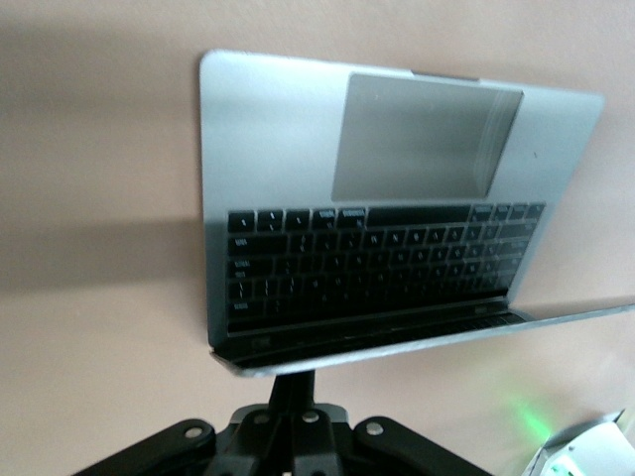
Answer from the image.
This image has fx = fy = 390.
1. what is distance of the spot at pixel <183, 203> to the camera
~23.9 centimeters
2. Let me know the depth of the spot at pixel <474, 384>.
~47.1 centimeters
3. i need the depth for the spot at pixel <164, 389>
~31.1 centimeters
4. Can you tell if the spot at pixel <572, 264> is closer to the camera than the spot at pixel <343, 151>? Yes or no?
No
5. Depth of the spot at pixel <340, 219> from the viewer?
~27.7 centimeters
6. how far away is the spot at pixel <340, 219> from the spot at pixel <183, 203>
~10.8 centimeters
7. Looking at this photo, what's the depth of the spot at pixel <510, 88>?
~27.0 centimeters
